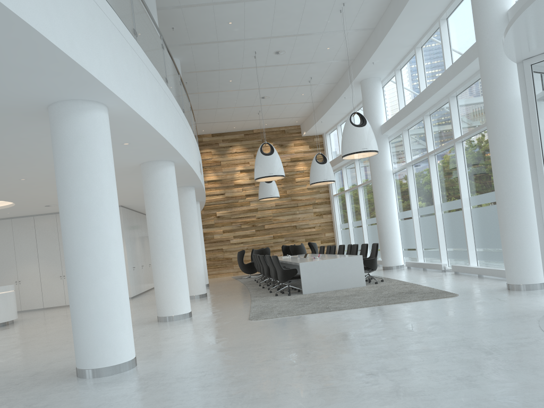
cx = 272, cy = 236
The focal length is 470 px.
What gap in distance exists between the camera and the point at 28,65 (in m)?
4.26

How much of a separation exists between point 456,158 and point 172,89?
6.69 meters

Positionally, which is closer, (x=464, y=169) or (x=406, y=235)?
(x=464, y=169)

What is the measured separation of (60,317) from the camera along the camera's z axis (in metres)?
12.2

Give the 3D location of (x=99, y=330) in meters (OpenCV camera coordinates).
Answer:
(-1.91, 1.04, 5.22)

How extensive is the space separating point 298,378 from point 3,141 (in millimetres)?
5269

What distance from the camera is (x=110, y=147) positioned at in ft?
18.2

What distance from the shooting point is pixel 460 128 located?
11.1 m

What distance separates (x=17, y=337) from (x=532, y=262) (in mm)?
9514

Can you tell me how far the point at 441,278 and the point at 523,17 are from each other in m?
7.27

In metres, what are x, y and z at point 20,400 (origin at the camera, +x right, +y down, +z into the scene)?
(-2.48, 1.61, 4.65)

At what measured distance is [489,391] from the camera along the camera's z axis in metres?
3.39

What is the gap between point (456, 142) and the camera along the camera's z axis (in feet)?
36.4

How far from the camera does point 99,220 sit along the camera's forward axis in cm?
529

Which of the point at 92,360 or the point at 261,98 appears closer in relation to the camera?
the point at 92,360

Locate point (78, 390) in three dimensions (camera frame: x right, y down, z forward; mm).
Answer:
(-1961, 1555, 4770)

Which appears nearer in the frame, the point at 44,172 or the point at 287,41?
the point at 44,172

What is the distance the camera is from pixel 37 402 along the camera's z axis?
4476 mm

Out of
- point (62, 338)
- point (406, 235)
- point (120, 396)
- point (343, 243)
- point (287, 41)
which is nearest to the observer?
point (120, 396)

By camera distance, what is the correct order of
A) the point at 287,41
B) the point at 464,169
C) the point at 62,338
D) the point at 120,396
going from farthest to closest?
1. the point at 287,41
2. the point at 464,169
3. the point at 62,338
4. the point at 120,396

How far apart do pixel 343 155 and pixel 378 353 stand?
704 centimetres

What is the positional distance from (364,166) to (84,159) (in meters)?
14.6

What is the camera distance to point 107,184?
540cm
